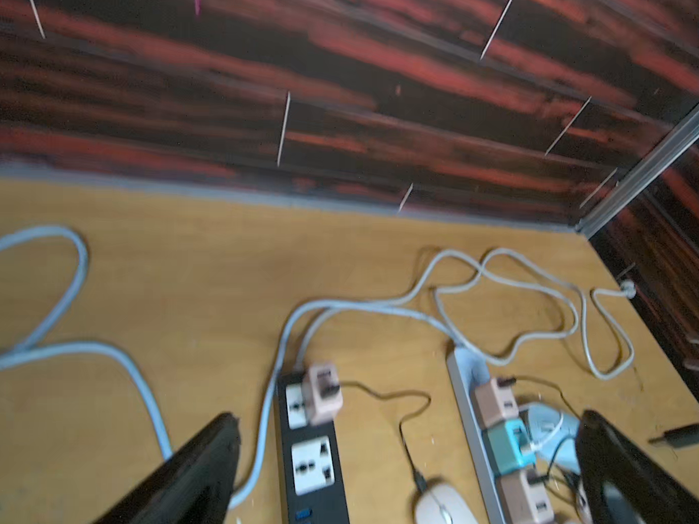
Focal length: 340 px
### Compute the left/right, up/down and forward/back components of the move to the mouse, in the hand frame.
4.2 centimeters right, 29.0 centimeters down, 11.9 centimeters forward

### Compute the left/right, up/down and forward/back components of the move to the black power strip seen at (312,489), in the hand frame.
7.6 centimeters left, 22.7 centimeters down, 10.7 centimeters forward

